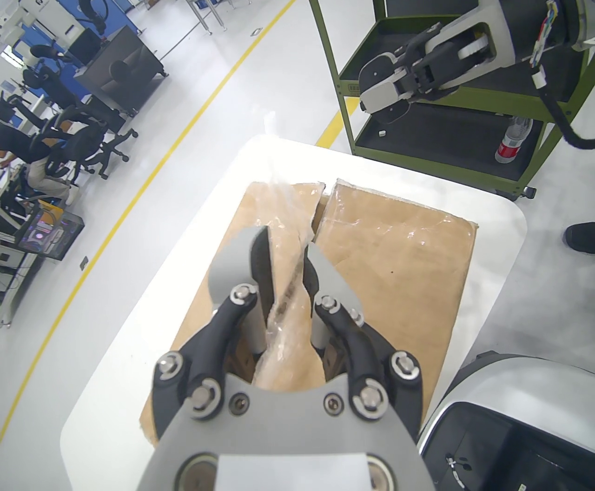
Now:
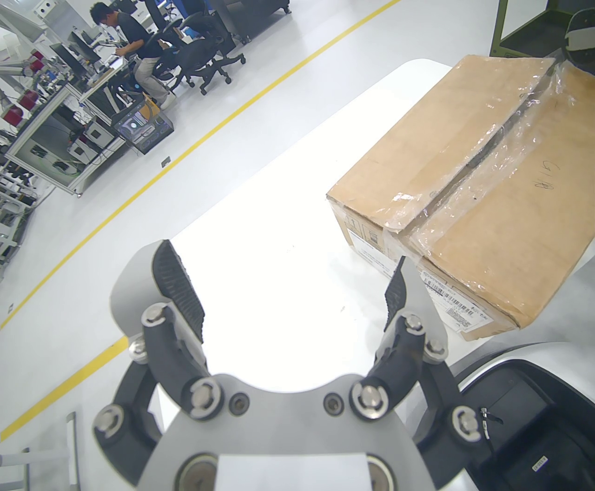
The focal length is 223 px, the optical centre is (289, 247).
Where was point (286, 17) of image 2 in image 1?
[166, 80]
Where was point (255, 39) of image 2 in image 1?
[142, 109]
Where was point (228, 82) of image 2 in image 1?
[125, 160]
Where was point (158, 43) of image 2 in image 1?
[43, 142]
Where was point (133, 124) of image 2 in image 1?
[38, 235]
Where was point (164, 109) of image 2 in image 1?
[70, 204]
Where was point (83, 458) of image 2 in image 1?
out of view
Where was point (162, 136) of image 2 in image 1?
[74, 234]
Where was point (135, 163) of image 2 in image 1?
[55, 273]
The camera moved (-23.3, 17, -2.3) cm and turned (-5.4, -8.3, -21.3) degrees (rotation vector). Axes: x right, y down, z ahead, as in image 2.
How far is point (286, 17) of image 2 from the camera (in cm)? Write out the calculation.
Match in image 1: (166, 80)
Lens distortion: too large to triangulate
Estimated depth: about 257.7 cm
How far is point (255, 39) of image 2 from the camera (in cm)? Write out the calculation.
Match in image 1: (142, 109)
Lens distortion: too large to triangulate
Estimated depth: about 264.2 cm
